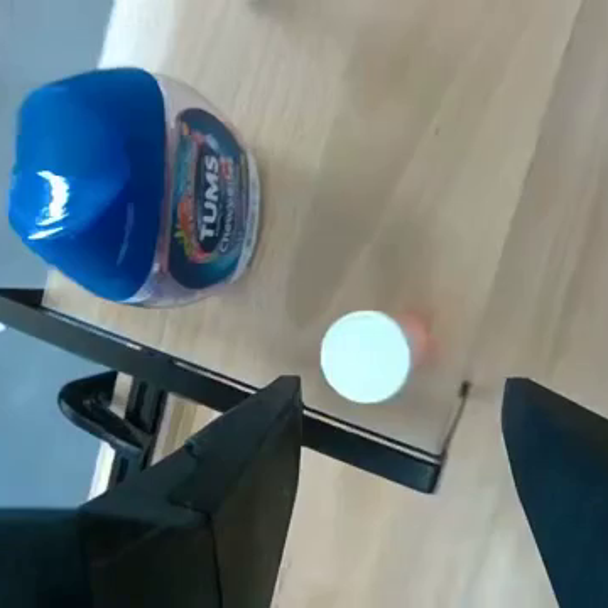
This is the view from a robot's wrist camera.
The blue-labelled bottle, compared to the white cap at column 365, row 340, appears on the left side in the image.
The answer for where the blue-labelled bottle is vertically in the image relative to the white cap at column 365, row 340 is up.
